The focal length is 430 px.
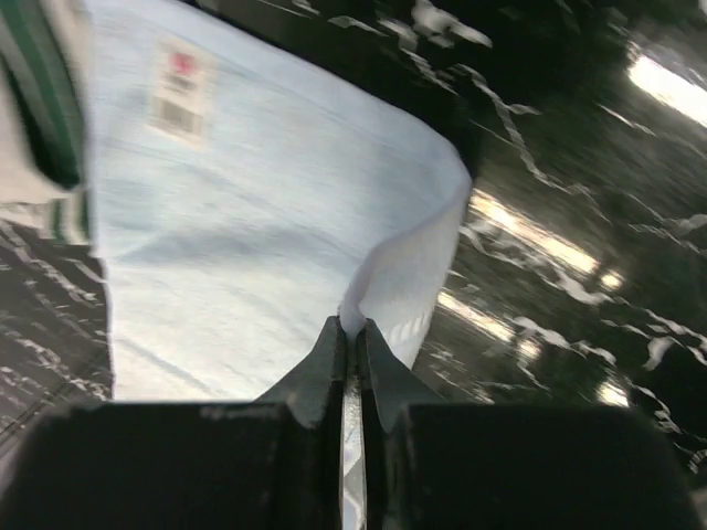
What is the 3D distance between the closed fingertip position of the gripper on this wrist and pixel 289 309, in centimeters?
14.5

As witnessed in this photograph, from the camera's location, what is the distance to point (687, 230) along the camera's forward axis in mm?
170

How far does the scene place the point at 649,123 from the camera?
0.153 meters

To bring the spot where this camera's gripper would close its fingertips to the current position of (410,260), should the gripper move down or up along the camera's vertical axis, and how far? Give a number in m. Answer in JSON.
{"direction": "up", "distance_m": 0.024}

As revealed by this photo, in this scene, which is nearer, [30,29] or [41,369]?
[30,29]

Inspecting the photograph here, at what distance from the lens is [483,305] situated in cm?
23.1

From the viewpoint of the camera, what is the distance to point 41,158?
9.12 inches

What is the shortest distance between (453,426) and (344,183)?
18.8cm

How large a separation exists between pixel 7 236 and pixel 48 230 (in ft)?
0.542

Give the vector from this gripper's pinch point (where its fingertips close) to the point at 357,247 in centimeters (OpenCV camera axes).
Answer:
(0.1, -3.1, 8.3)

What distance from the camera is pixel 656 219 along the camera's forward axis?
0.564 ft

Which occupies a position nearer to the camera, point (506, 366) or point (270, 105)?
point (270, 105)

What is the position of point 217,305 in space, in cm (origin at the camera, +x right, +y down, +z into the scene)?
(-10.2, 2.6, 31.3)

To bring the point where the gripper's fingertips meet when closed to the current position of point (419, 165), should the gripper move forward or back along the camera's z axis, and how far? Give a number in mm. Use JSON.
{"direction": "forward", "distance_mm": 44}

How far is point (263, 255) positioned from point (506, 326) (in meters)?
0.146

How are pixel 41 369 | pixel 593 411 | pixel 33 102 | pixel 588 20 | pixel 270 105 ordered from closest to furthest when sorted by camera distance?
pixel 593 411 → pixel 588 20 → pixel 270 105 → pixel 33 102 → pixel 41 369

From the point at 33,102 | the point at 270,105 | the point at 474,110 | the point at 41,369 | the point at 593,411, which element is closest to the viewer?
the point at 593,411

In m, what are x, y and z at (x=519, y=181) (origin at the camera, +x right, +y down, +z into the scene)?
(0.069, -0.037, 0.183)

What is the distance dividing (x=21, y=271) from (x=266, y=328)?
280mm

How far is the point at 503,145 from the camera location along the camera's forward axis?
0.177m

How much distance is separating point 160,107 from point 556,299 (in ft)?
0.735

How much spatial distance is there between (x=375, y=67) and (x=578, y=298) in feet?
0.465

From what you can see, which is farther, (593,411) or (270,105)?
(270,105)

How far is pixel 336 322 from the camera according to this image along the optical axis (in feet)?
0.441

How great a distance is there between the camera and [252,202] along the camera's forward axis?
0.784 ft

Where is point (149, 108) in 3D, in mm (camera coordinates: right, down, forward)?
(-110, -85, 227)

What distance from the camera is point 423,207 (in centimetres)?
20.3
